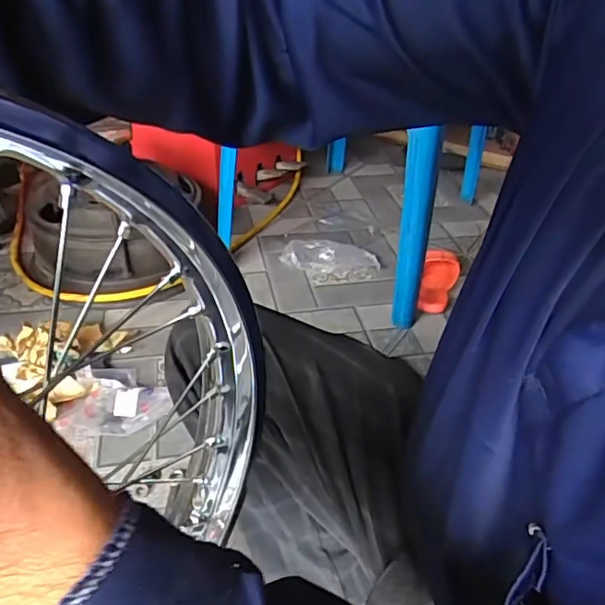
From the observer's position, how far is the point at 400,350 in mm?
1127

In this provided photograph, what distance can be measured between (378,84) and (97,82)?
5.64 inches

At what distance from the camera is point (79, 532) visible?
0.15m

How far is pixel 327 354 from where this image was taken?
1.785 feet

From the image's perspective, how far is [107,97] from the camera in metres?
0.23

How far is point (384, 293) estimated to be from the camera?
1.28 m

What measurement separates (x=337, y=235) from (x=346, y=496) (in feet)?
3.59

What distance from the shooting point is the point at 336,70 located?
0.910 ft

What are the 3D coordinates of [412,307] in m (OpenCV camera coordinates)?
(0.235, 0.011, 1.170)

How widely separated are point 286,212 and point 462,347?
1.23m

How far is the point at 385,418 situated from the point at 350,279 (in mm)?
816

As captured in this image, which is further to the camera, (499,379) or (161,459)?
(161,459)

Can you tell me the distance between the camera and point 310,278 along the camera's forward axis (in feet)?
4.30

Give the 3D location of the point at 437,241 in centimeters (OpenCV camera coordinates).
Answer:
(37.0, -16.8, 150.2)

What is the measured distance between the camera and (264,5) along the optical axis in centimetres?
25.3

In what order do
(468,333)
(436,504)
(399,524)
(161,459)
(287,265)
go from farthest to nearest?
1. (287,265)
2. (161,459)
3. (399,524)
4. (436,504)
5. (468,333)

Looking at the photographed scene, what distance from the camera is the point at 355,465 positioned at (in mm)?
502

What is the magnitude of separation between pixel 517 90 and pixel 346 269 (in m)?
1.07

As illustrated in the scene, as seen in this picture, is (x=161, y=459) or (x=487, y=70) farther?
(x=161, y=459)

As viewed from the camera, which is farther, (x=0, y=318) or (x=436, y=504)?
(x=0, y=318)

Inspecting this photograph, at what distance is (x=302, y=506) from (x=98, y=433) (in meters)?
0.51

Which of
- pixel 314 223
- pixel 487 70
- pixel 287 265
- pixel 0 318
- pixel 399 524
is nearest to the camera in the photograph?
pixel 487 70

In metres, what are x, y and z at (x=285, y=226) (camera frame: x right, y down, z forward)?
(-0.048, -0.212, 1.527)
